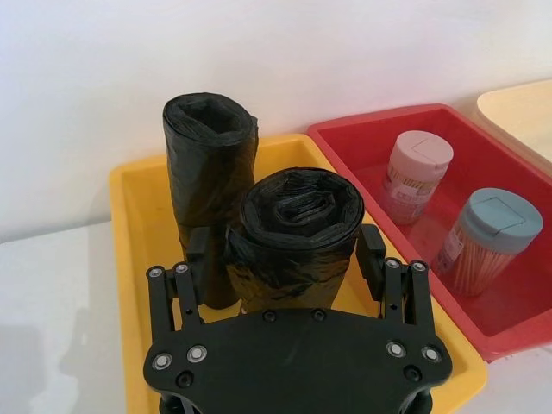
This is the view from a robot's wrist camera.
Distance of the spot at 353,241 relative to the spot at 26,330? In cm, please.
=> 27 cm.
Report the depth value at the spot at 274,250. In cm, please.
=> 13 cm.
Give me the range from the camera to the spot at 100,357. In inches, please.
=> 10 in.
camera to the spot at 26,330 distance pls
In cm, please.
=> 26 cm.
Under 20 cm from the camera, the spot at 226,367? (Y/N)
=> Y.
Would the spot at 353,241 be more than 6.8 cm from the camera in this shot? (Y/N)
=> Y.
